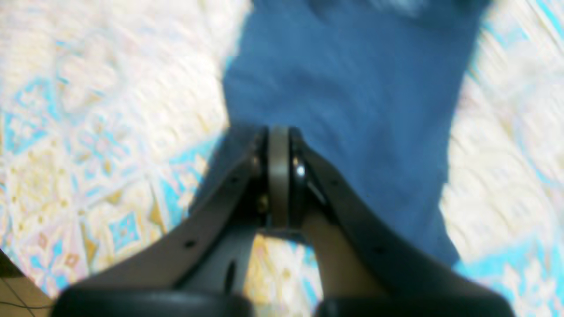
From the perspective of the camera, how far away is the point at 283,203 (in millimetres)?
94

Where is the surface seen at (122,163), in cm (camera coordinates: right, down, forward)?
(-15.3, 0.4, 23.0)

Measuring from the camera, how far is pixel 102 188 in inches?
9.01

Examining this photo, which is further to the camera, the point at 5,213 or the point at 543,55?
the point at 5,213

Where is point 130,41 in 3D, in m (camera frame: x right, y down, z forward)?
(-0.159, -0.123, 0.252)

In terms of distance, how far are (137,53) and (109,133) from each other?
0.283 ft

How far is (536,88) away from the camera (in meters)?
0.175

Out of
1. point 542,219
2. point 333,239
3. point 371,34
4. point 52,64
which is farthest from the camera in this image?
point 52,64

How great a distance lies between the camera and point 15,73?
0.902 feet

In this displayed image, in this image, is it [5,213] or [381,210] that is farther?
[5,213]

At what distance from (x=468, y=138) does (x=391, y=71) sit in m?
0.078

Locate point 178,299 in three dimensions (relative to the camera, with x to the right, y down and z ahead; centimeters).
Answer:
(-1.6, 2.2, 3.7)

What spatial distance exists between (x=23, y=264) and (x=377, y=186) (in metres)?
0.335

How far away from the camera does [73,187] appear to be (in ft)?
0.771

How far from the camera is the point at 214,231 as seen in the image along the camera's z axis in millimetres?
61

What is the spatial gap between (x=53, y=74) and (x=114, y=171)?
0.476 ft

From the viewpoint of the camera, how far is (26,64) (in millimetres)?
274

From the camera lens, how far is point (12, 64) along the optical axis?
27.8 cm

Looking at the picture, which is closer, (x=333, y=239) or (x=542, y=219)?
(x=333, y=239)

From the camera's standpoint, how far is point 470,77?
185 millimetres

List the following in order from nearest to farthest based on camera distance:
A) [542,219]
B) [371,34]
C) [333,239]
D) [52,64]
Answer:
1. [333,239]
2. [542,219]
3. [371,34]
4. [52,64]

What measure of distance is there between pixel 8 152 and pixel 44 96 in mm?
72

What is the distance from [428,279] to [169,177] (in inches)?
8.46
